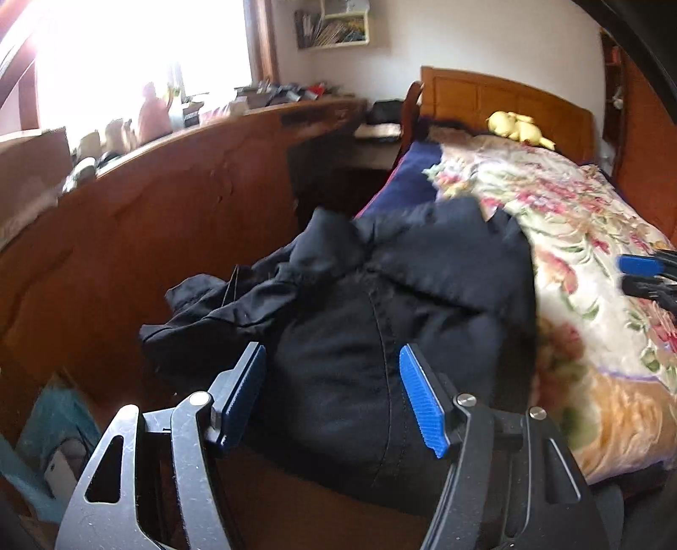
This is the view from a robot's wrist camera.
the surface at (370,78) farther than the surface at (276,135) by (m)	0.671
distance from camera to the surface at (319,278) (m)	0.159
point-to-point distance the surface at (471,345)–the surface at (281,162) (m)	0.931
